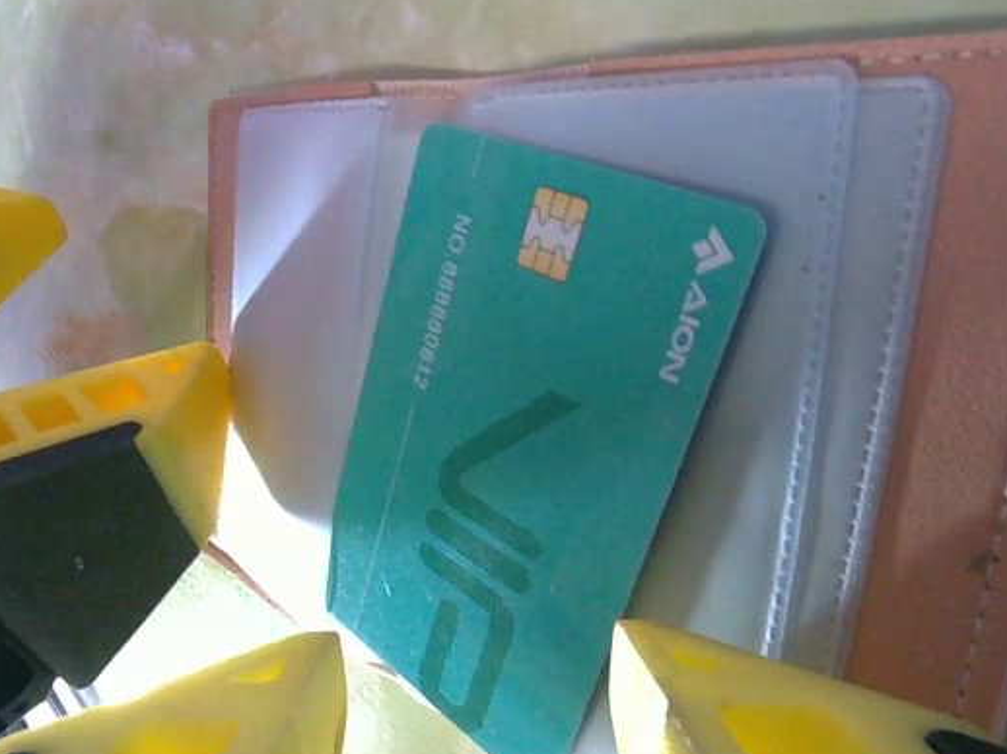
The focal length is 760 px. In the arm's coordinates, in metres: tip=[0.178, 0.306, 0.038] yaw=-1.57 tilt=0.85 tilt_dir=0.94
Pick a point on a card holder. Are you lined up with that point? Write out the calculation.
Card holder: pixel (982, 383)
Spot straight below the gripper: (580, 618)
Error right in the image ≈ 0.049 m
Error up in the image ≈ 0.033 m
Image right, in the arm's axes = (cos(yaw), sin(yaw)) = (cos(-1.57), sin(-1.57)) = (0.001, -1.000)
Image up, in the arm's axes = (-sin(yaw), cos(yaw)) = (1.000, 0.001)
Move = error right × image right + error up × image up = 0.049 × (0.001, -1.000) + 0.033 × (1.000, 0.001) = (0.033, -0.049) m
New position = tip + move = (0.178, 0.306) + (0.033, -0.049) = (0.211, 0.257) m
Distance to move = √(0.033² + (-0.049)²) = 0.059 m
Lined up (within 0.02 m)? 0.059 ≥ 0.02, so no
